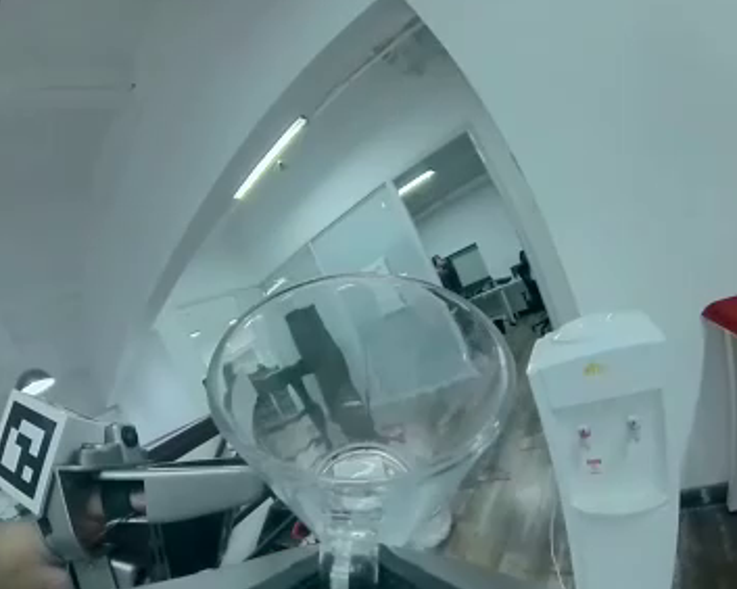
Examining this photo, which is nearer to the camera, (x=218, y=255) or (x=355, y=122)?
(x=355, y=122)

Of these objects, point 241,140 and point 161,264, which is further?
point 161,264

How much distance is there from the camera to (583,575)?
1.888ft

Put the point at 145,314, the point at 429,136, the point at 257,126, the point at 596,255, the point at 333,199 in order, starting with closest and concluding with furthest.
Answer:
1. the point at 596,255
2. the point at 257,126
3. the point at 145,314
4. the point at 429,136
5. the point at 333,199

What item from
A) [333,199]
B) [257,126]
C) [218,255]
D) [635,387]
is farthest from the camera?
[218,255]

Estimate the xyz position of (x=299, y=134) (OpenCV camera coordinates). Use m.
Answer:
(-0.699, -1.726, 3.345)

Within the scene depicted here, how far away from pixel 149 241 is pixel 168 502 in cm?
254.1

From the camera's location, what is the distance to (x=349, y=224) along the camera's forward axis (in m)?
3.600

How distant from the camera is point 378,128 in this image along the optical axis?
315.7 centimetres

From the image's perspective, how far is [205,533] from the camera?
0.529 feet

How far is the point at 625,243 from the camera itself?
83.9cm

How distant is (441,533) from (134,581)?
1.510 meters

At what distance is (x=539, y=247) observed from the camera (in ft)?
8.914

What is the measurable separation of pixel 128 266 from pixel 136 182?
2.452 ft

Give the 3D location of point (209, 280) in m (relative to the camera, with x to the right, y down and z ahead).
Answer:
(-2.058, -0.254, 3.937)

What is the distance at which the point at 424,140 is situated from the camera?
3.018 meters

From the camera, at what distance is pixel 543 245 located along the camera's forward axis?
2.684 meters

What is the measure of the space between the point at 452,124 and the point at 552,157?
226.7cm

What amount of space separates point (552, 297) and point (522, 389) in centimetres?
86.9

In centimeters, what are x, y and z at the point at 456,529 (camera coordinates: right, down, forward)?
(45.6, 111.1, 122.0)

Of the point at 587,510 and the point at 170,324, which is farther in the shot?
the point at 170,324

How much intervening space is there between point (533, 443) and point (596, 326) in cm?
141.6

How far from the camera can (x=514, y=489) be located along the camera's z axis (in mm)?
1335
